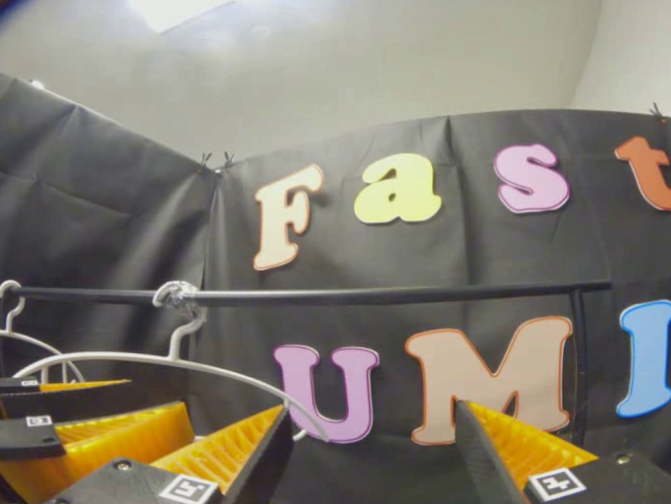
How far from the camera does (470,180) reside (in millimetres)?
781

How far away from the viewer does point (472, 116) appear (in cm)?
89.2

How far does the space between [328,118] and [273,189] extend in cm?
44.4

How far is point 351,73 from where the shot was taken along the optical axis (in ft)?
3.65

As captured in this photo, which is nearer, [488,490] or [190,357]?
[488,490]

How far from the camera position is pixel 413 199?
0.81m

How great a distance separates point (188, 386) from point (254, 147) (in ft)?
3.65

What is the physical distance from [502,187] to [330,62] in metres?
0.90

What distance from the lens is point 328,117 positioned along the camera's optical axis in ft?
3.94

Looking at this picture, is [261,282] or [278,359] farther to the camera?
[261,282]

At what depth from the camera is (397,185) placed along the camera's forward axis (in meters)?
0.85

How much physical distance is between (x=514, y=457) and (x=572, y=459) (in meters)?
0.02

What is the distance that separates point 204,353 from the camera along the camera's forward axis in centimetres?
88.6

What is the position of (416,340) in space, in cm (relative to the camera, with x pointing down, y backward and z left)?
(21.0, -61.7, -16.8)

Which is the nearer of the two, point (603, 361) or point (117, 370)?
point (603, 361)

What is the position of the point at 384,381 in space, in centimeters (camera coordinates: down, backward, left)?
(32.2, -63.3, -10.2)

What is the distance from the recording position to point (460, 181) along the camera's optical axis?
791 millimetres

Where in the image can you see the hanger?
[161, 362]
